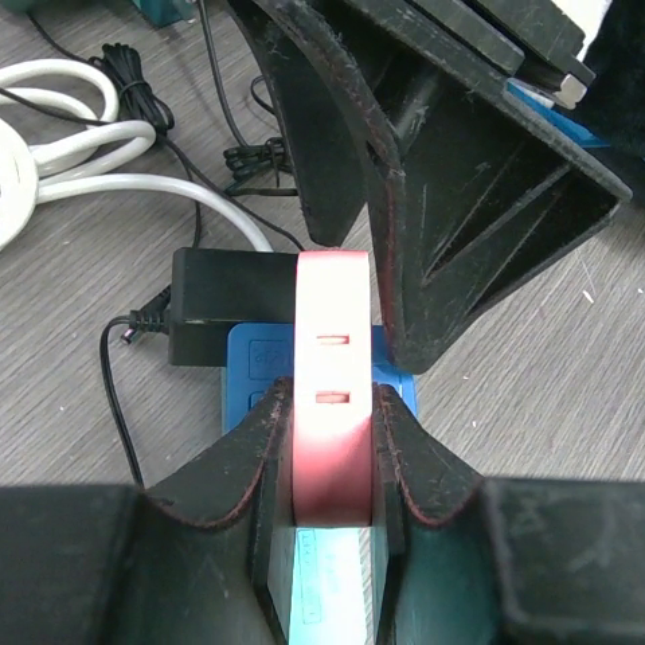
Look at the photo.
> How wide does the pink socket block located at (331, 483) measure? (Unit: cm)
Close to 1.6 centimeters.
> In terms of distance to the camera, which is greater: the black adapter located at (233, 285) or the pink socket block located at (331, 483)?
I think the black adapter.
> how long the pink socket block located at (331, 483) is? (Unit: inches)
Probably 2.3 inches.
